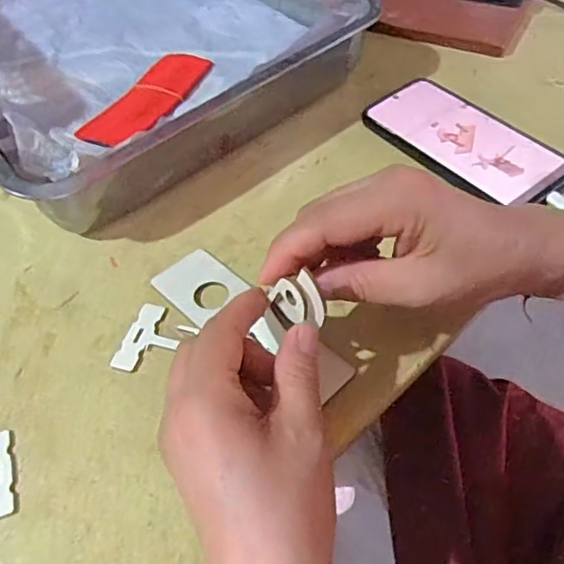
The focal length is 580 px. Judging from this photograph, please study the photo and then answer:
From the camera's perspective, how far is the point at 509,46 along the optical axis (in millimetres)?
554

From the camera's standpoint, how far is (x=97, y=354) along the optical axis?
14.36 inches

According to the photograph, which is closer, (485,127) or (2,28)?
(485,127)

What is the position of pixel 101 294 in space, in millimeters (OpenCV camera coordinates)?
(-122, 8, 395)

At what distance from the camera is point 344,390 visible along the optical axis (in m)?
0.339

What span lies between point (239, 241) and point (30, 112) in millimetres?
243

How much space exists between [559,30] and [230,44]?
32.5 centimetres

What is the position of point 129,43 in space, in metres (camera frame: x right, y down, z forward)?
(-0.155, -0.242, 0.586)

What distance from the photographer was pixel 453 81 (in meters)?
0.527

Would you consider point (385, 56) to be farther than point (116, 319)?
Yes

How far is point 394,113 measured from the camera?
47.9cm

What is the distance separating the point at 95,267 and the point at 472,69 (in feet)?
1.264

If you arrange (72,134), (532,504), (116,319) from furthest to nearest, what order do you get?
1. (72,134)
2. (532,504)
3. (116,319)

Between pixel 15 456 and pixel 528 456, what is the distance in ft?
1.218

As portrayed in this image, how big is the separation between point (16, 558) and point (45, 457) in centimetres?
5.1

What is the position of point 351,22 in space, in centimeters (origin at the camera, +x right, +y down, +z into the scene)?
(5.7, -21.4, 47.4)

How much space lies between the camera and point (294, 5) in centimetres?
56.1

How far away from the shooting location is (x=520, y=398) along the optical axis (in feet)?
1.720

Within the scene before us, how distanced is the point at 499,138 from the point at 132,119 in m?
0.304

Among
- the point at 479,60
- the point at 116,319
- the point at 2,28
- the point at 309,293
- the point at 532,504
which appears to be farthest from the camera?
the point at 2,28

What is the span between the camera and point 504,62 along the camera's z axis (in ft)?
1.763

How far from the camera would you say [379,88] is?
533 mm

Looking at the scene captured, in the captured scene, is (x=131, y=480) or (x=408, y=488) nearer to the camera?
(x=131, y=480)
